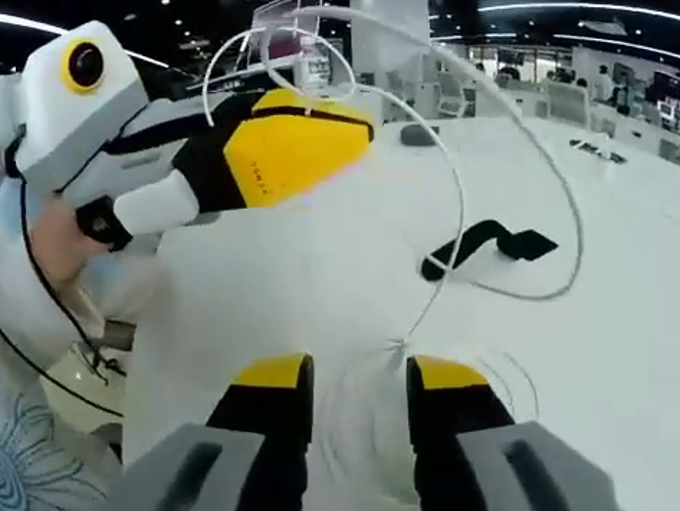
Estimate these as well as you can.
How far away from the viewer does the surface at column 312, row 25 sit? (Unit: cm)

64.5 cm

What's the as-the-crow-flies distance from the surface at column 498, row 295 to the surface at column 499, row 136? (Unit: cm)

55.5 cm

The surface at column 388, row 317 further away than the surface at column 529, row 6?

Nope

Is it more than 32 cm from the camera to the surface at column 342, row 314?

Nope

What's the distance to the surface at column 288, row 128 from the camera position? (Unit: cm)

9.3 cm

How far apart are the surface at column 342, row 314 and the surface at column 312, row 25 in real space, point to point? (Unit: cm)

81.0 cm

Say the depth of the surface at column 498, row 295. (Unit: cm)

17.7 cm

